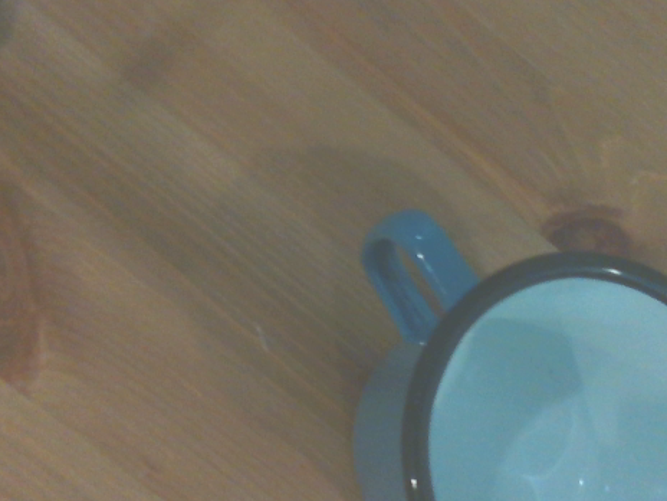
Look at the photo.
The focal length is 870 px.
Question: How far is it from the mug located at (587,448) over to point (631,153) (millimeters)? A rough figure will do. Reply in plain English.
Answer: The distance is about 102 mm.

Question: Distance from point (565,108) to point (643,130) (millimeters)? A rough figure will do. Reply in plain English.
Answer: 29 mm or so.

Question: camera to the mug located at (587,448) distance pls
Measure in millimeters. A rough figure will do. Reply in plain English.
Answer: It's roughly 262 mm from the lens.

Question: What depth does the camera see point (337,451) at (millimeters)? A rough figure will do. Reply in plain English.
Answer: Depth: 254 mm.

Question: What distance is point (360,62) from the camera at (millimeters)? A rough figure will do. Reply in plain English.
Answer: Depth: 283 mm.

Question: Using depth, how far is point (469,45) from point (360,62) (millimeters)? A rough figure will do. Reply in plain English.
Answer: roughly 39 mm

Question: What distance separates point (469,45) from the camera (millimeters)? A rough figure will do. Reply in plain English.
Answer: 292 mm or so.

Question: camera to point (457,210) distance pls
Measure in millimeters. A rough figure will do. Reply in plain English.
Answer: Roughly 279 mm.

